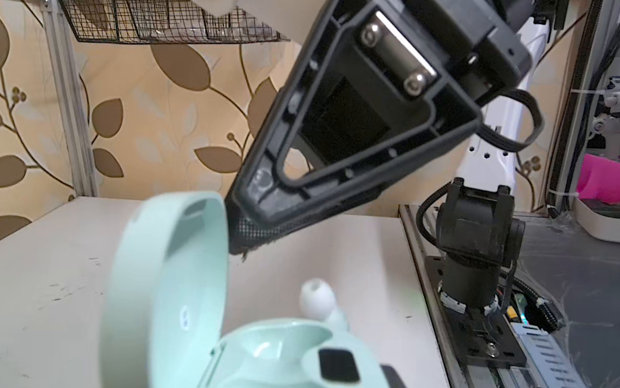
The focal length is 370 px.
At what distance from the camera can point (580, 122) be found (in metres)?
0.68

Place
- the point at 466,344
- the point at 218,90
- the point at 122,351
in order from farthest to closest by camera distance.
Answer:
the point at 218,90 → the point at 466,344 → the point at 122,351

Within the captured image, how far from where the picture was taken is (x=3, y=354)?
0.39 meters

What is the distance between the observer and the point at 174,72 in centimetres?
75.2

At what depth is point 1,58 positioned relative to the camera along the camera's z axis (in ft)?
2.05

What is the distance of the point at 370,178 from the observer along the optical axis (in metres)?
0.12

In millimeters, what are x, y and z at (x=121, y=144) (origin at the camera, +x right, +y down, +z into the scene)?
(-438, -107, 821)

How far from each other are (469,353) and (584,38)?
0.56m

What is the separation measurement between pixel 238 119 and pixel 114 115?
0.952 feet

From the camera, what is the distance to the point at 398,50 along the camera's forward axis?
12.2 cm

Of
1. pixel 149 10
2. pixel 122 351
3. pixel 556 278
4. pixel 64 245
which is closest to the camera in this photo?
pixel 122 351

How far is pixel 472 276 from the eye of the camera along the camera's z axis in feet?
1.46

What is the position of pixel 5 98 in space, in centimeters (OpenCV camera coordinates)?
(-56.3, -16.5, 63.9)

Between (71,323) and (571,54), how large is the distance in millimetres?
879

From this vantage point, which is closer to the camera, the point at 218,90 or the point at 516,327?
the point at 516,327

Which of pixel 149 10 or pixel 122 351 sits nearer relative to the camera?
pixel 122 351

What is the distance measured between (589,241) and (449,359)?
419 millimetres

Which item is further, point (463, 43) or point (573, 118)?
point (573, 118)

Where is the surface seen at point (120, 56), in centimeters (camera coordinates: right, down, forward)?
(-40.7, -27.7, 75.2)

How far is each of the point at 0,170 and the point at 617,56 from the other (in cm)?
110.9

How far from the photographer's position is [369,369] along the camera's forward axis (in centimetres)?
8.0

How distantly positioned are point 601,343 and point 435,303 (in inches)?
7.00

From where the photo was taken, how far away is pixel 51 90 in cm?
74.2
